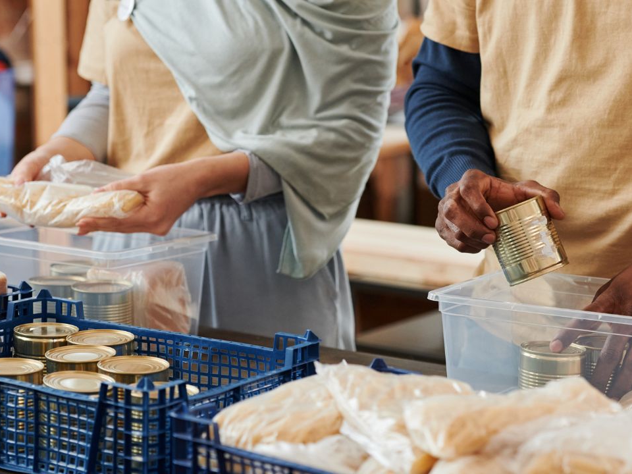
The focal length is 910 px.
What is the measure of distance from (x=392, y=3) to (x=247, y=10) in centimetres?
26

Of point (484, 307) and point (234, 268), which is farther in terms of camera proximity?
point (234, 268)

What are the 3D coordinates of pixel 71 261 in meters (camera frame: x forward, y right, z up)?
(1.33, -0.36, -0.03)

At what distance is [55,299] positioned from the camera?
117 centimetres

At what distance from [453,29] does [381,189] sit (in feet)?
8.63

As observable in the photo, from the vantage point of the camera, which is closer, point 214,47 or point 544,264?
point 544,264

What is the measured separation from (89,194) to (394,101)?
2590 millimetres

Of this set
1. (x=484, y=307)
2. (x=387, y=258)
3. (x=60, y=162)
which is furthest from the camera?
(x=387, y=258)

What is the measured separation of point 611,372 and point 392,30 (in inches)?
33.2

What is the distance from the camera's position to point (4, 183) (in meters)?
1.40

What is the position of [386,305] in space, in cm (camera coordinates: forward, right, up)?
(391, 30, -29)

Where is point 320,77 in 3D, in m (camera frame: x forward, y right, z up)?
(1.52, 0.01, 0.27)

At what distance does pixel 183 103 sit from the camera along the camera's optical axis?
64.2 inches

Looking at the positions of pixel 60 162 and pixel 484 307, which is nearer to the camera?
pixel 484 307

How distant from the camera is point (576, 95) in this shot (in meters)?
1.28

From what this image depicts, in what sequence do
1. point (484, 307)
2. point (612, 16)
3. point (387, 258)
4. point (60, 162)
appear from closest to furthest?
point (484, 307) → point (612, 16) → point (60, 162) → point (387, 258)

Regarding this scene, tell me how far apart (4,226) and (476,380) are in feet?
2.90

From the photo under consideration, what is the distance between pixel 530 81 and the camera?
4.35 ft

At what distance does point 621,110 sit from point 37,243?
0.84 meters

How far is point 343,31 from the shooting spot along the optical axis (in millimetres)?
1520

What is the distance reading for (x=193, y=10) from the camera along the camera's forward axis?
5.10ft

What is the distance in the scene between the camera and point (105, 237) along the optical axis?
64.0 inches

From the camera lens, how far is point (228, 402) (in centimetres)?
85
